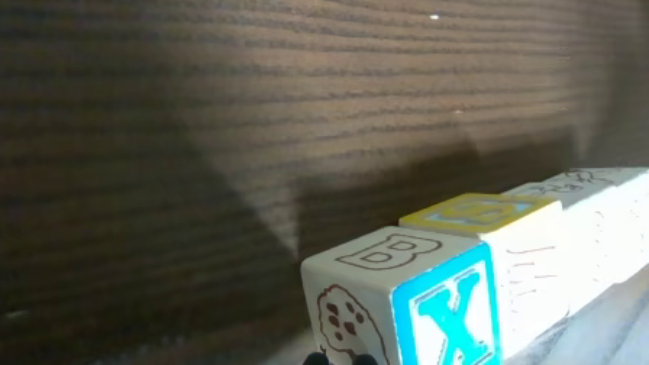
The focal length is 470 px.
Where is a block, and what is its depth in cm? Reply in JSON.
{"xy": [400, 286], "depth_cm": 8.4}
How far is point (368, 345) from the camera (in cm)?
9.2
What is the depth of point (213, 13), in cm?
9.0
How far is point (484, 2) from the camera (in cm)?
13.9
